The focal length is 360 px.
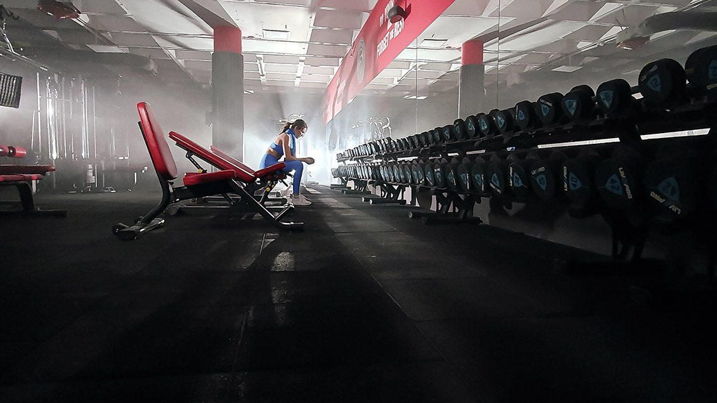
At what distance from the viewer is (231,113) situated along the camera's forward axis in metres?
5.98

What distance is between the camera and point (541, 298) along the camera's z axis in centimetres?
142

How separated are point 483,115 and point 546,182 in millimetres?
912

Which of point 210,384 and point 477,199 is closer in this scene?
point 210,384

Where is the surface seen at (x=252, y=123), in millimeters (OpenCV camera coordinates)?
(-3684, -2746, 12016)

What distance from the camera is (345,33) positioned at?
6239 millimetres

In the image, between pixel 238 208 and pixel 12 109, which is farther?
pixel 12 109

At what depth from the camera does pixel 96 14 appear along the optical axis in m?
5.32

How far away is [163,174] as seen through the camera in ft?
7.09

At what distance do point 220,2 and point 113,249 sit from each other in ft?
14.6

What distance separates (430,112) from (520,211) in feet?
19.0

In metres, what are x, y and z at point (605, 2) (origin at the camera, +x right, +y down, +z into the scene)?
(3.30, -2.71, 4.89)

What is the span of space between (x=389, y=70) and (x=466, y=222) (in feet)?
15.2

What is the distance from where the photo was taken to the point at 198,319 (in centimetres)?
114

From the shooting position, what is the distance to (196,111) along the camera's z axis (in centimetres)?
1071

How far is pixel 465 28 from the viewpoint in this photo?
5.54 m

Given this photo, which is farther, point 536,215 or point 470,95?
point 470,95

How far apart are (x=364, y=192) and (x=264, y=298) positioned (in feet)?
17.6

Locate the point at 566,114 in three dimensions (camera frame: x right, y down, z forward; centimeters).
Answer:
(106, -46, 189)

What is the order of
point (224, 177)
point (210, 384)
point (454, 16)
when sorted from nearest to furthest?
point (210, 384)
point (224, 177)
point (454, 16)

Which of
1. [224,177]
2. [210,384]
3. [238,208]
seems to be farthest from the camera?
[238,208]

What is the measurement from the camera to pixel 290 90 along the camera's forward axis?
456 inches

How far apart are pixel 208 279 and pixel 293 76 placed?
8.93 m
